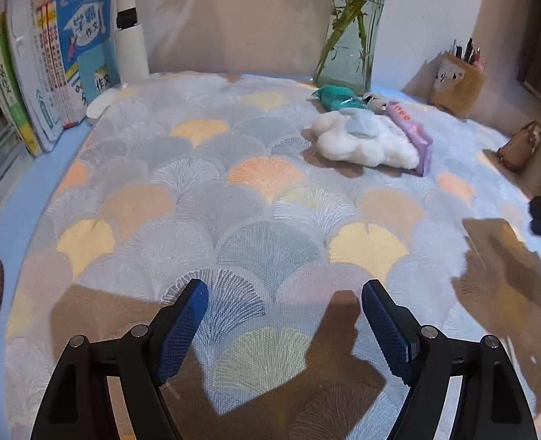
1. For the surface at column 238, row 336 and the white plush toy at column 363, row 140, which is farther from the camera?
The white plush toy at column 363, row 140 is more distant.
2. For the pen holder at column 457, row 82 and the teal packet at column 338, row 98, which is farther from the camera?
The pen holder is more distant.
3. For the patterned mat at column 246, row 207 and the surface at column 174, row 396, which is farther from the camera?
The patterned mat at column 246, row 207 is more distant.
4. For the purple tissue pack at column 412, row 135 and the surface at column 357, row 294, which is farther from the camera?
The purple tissue pack at column 412, row 135 is more distant.
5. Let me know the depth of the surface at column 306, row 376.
0.093 metres, roughly.
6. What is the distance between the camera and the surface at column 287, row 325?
Its depth is about 0.109 metres.
